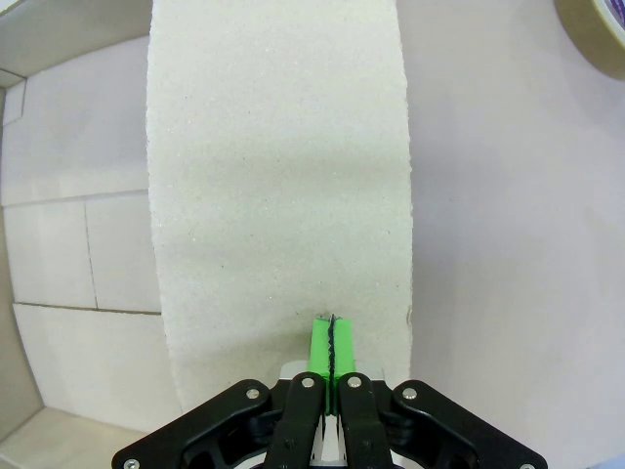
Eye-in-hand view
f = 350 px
est. distance the spot at pixel (604,187) to the spot at pixel (594,179) (mm): 14
deeper of the spot at pixel (154,355) and the spot at pixel (384,149): spot at pixel (154,355)
the spot at pixel (450,194) depth estimate (mm): 229
distance from the spot at pixel (384,149) to the spot at pixel (146,300) (mm): 212
est. distance the spot at pixel (450,194) to the spot at pixel (453,121) (mm): 51
the spot at pixel (453,121) observed depth (mm): 222
depth reading for the spot at pixel (594,179) (mm): 219
lens-to-spot at pixel (146,300) distance (mm): 250
